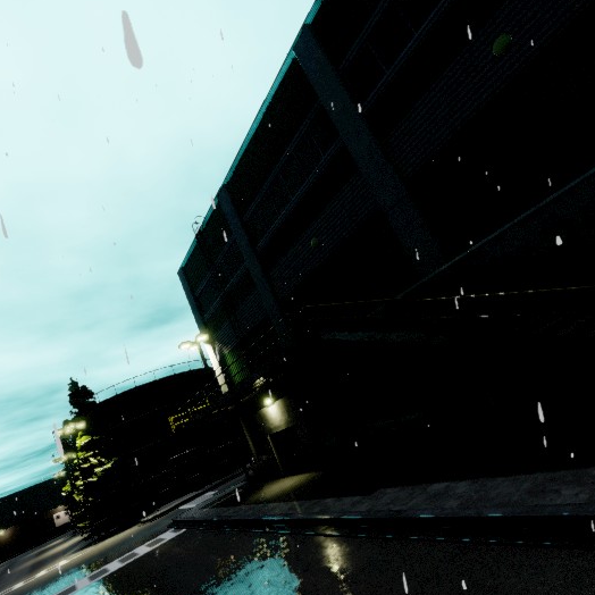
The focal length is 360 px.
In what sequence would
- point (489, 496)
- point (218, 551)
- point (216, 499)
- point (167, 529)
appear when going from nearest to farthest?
point (489, 496) < point (218, 551) < point (167, 529) < point (216, 499)

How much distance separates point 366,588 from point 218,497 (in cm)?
1947

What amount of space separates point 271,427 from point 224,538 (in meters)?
6.72

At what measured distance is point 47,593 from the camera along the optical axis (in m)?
17.5

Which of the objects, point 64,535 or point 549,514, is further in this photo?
point 64,535

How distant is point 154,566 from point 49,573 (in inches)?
701

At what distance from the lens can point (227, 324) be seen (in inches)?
847

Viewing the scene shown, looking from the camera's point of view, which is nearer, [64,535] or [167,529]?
[167,529]

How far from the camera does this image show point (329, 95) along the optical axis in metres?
13.0

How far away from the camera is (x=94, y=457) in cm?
3172

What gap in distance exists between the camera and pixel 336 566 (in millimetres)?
7354

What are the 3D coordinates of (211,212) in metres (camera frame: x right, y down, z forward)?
(-4.93, -4.77, 20.85)

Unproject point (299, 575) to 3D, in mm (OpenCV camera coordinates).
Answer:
(24, 6123, 7653)

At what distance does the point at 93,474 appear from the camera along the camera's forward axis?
3118 centimetres

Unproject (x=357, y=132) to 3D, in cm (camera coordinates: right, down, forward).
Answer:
(192, -539, 1238)

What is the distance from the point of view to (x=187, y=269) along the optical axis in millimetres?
24556

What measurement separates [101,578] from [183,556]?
5.85 m

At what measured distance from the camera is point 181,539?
16.4m

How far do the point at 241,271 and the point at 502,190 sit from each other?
1294 centimetres

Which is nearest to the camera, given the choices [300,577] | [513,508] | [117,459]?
[513,508]

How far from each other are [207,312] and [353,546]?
17.9m

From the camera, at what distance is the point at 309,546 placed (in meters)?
9.01

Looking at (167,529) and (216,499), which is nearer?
(167,529)
